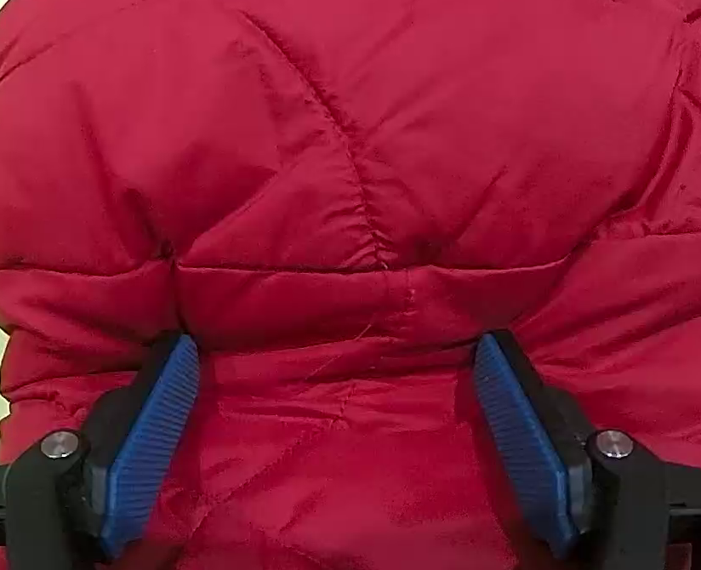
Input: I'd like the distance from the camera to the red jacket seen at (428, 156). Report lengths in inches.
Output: Estimated at 3.9 in.
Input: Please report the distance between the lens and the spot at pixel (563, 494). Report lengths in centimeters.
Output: Roughly 7.2 cm.
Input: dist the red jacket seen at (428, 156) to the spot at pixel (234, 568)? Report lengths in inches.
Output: I'd say 3.6 in.
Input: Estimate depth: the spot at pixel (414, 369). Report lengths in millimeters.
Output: I'd estimate 117 mm.
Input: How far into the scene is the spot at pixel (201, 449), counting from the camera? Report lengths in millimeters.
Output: Close to 106 mm.
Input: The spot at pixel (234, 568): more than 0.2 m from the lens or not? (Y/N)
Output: N
